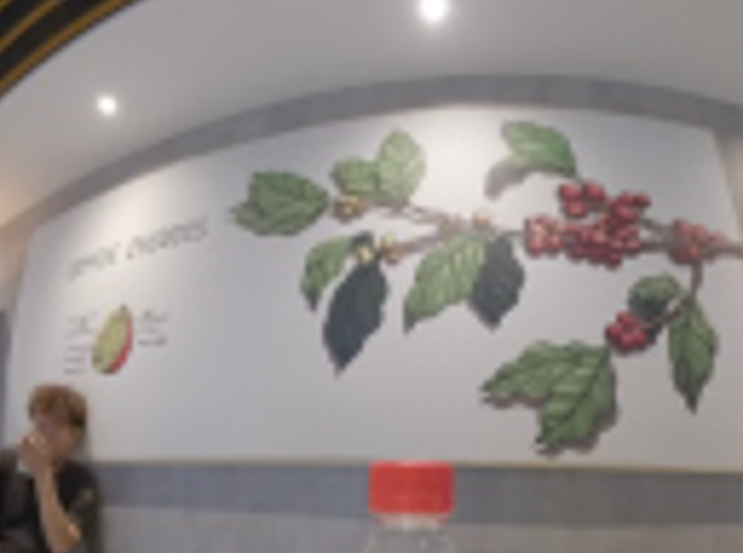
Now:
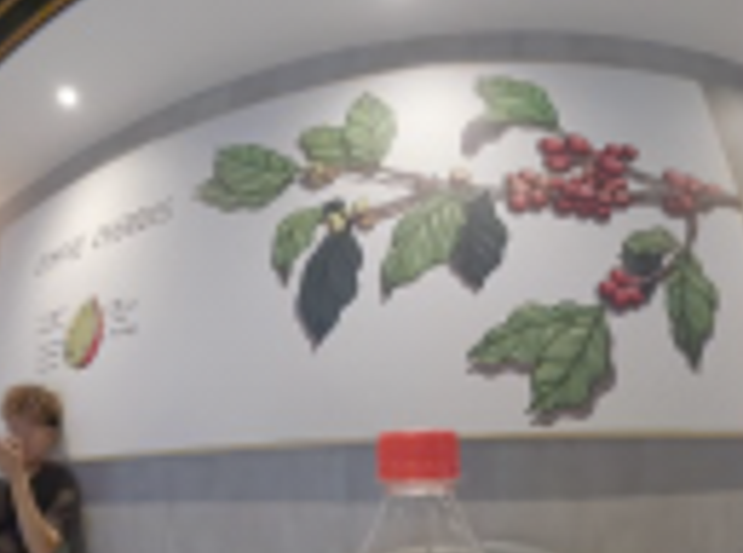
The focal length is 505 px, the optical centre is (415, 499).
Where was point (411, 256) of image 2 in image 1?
[434, 292]
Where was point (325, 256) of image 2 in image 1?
[353, 286]
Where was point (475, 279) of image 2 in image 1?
[492, 316]
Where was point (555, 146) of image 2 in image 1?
[573, 193]
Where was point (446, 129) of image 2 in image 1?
[471, 170]
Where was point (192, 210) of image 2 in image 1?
[227, 230]
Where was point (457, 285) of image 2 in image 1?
[475, 321]
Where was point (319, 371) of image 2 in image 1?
[342, 395]
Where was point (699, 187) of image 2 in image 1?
[706, 236]
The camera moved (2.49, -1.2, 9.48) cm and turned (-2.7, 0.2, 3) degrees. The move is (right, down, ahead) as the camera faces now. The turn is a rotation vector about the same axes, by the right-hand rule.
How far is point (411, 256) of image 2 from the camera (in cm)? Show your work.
Match in image 1: (434, 292)
Lens distortion: too large to triangulate
Estimated depth: about 124.1 cm
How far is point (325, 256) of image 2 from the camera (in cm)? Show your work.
Match in image 1: (353, 286)
Lens distortion: too large to triangulate
Estimated depth: about 128.0 cm
